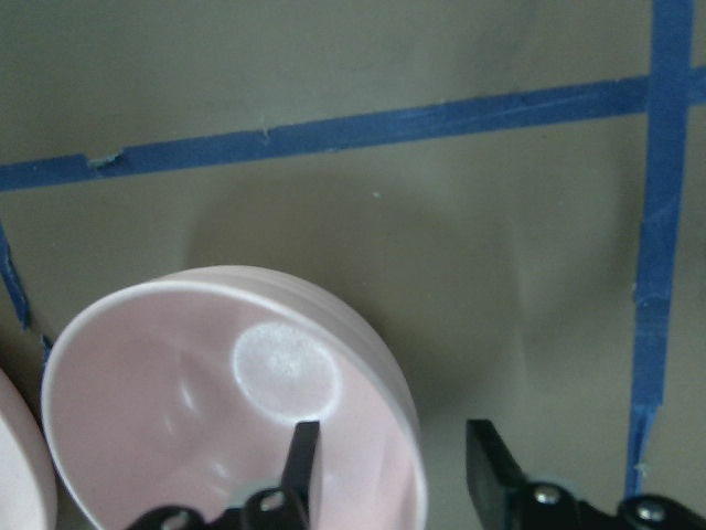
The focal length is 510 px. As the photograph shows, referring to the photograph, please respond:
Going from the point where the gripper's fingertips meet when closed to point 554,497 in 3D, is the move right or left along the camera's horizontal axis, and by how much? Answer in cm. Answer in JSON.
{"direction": "right", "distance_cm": 3.1}

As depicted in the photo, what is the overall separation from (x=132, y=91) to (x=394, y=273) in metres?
0.11

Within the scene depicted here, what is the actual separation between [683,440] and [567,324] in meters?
0.06

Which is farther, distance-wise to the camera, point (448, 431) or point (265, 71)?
point (448, 431)

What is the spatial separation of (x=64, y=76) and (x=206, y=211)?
0.07 metres

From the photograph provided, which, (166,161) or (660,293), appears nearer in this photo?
(660,293)

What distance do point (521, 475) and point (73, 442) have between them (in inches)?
5.35

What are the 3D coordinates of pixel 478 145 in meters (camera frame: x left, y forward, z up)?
(-0.037, 0.153, 0.036)

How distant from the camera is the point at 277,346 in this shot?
19.1 centimetres

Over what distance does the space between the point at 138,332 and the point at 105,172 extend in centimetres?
6.0

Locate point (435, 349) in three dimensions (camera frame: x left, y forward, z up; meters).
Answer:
(-0.028, 0.180, -0.029)

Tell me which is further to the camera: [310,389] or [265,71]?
[310,389]

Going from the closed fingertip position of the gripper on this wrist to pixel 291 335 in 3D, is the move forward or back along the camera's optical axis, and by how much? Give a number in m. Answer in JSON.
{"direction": "forward", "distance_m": 0.028}

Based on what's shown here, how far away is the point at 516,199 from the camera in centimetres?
15.6

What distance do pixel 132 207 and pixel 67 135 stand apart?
33mm

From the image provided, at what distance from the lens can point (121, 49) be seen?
16.7 centimetres

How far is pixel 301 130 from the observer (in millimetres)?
163

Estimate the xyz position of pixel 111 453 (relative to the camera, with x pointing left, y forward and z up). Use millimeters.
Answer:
(82, 173, -63)

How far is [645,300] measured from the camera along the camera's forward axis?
0.518 ft

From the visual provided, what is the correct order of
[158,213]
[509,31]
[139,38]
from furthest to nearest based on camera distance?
[158,213] → [139,38] → [509,31]

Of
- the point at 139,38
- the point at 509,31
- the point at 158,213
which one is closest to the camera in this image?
the point at 509,31

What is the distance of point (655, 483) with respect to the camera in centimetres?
17.9

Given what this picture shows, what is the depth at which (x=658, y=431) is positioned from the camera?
172mm

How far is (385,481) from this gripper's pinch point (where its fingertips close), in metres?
0.02

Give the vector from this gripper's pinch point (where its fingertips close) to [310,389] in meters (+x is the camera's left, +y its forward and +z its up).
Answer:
(0.029, 0.034, 0.011)

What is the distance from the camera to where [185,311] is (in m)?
0.18

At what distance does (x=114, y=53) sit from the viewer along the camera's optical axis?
0.17 metres
